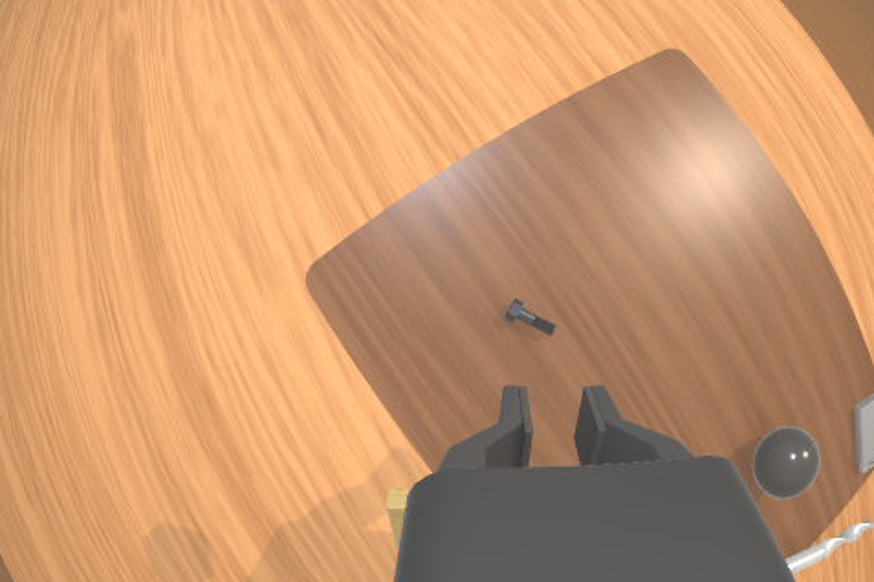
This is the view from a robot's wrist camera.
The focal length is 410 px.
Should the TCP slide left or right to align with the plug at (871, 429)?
right
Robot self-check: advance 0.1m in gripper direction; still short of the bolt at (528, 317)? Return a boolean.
false
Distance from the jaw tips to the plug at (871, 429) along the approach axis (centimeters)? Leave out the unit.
2.3
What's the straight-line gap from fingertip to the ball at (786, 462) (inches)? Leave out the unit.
5.3
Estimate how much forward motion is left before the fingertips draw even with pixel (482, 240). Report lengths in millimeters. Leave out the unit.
85
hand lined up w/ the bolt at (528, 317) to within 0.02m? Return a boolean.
true
